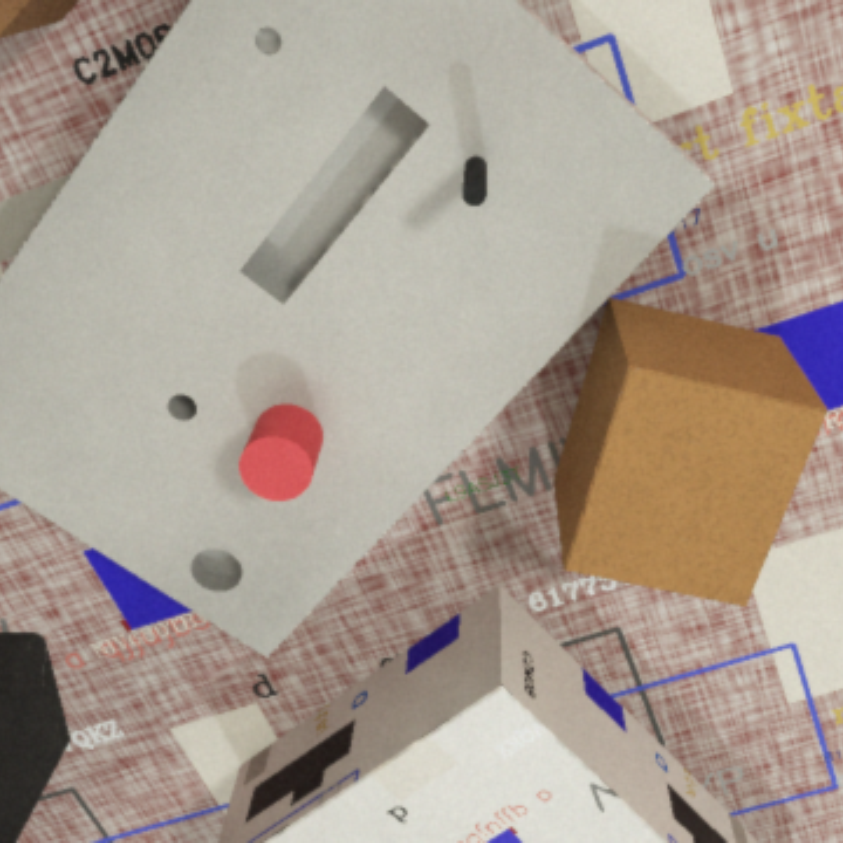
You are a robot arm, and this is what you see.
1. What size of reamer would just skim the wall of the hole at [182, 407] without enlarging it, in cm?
0.9
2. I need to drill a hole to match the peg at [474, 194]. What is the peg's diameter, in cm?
0.6
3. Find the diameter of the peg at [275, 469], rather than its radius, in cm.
2.2
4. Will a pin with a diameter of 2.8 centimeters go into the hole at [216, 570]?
No.
